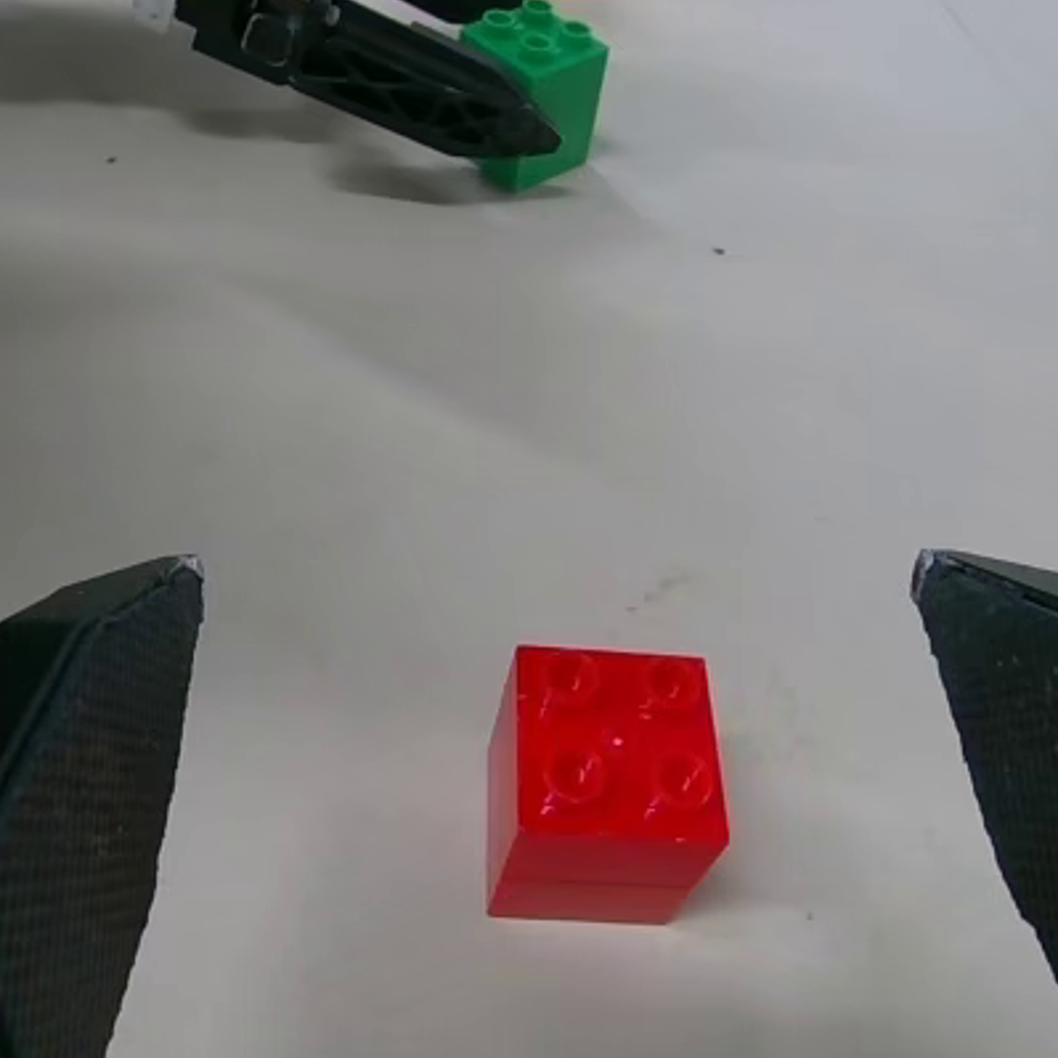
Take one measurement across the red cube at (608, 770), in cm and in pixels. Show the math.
Real size ~ 4.5 cm
Edges: (608, 650), (608, 918)
Size in pixels = 918 - 650 = 268 px
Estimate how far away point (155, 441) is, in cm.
23.4
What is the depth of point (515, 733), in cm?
16.6
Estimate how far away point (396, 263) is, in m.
0.282
